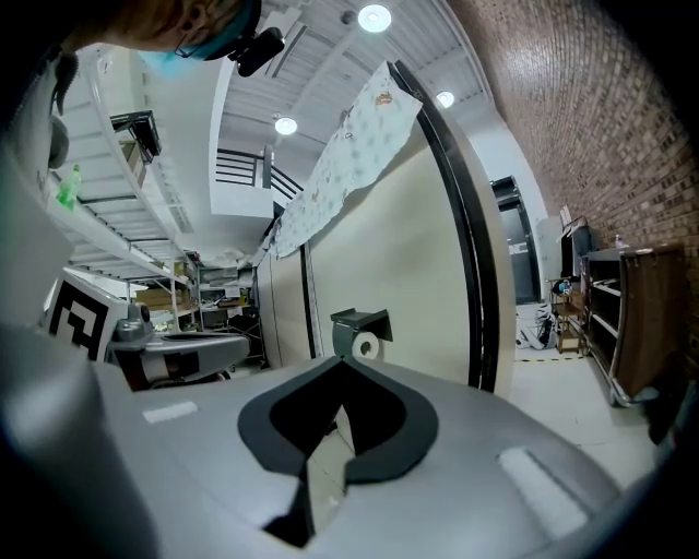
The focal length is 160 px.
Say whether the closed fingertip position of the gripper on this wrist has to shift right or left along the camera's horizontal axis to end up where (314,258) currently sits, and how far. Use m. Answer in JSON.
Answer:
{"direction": "left", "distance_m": 0.179}

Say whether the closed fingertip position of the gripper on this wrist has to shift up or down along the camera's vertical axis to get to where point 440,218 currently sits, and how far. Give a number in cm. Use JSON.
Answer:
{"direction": "up", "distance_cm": 16.5}

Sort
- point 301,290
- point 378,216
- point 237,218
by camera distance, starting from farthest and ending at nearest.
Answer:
1. point 237,218
2. point 301,290
3. point 378,216

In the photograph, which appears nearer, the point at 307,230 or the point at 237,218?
the point at 307,230

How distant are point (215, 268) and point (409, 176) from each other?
361.4 cm

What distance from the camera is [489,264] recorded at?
23.3cm

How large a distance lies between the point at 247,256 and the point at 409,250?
345.4 centimetres

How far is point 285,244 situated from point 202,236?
2786 mm

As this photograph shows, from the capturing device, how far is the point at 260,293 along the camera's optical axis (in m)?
2.190

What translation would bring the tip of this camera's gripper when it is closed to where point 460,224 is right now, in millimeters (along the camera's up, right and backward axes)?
(146, 212, -148)

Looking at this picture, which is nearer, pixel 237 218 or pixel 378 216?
pixel 378 216

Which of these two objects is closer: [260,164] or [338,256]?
[338,256]

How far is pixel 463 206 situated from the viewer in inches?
10.11

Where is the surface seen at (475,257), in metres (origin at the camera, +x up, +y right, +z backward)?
(0.033, 0.229, -0.248)

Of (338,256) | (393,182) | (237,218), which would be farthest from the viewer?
(237,218)

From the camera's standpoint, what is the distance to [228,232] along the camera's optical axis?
2659 mm

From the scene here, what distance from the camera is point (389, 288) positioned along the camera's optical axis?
16.99 inches

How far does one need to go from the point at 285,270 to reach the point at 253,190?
7.189 feet

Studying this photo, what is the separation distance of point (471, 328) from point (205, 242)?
4140mm

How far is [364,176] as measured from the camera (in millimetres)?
451

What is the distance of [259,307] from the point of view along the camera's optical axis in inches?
91.30

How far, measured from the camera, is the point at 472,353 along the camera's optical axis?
24.5 centimetres

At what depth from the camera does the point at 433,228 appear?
304 mm

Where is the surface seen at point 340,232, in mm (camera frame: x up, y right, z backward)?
(175, -25, -642)

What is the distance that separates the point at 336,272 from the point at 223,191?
9.122 feet

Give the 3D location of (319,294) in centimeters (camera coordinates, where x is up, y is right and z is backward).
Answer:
(-10.2, -15.0, -90.5)

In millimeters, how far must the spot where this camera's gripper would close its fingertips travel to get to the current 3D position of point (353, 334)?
323
